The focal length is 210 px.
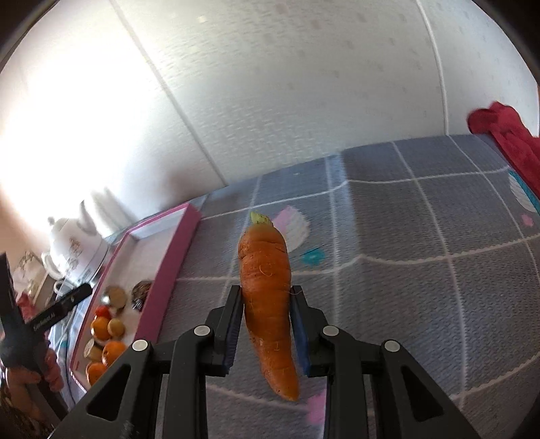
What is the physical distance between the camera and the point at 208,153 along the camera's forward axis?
31.2 centimetres

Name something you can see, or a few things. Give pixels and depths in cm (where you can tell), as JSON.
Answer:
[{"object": "red cloth", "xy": [506, 142]}, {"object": "tray", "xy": [176, 257], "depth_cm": 23.7}, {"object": "carrot", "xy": [268, 297], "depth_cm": 10.1}]

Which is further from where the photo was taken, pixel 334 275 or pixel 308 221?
pixel 308 221

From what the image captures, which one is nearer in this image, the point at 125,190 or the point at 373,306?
the point at 373,306

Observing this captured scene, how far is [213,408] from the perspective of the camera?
0.366 feet

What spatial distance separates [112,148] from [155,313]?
0.34 m

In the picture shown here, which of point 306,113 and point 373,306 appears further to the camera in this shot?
point 306,113

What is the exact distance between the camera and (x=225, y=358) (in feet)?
0.21

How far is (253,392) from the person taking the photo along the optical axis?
0.11 m

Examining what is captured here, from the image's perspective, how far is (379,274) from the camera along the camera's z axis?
0.13 meters

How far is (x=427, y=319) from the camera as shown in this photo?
0.10 meters

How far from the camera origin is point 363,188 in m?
0.20

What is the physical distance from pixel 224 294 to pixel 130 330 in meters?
0.15

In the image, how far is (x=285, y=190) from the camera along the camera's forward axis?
26.1cm

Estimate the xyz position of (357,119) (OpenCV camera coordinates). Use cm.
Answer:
(12.7, -15.9, 23.5)

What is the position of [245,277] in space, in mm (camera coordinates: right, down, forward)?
(-11, 23, 111)

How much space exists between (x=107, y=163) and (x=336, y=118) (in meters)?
0.45

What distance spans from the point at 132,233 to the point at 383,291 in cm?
41.9
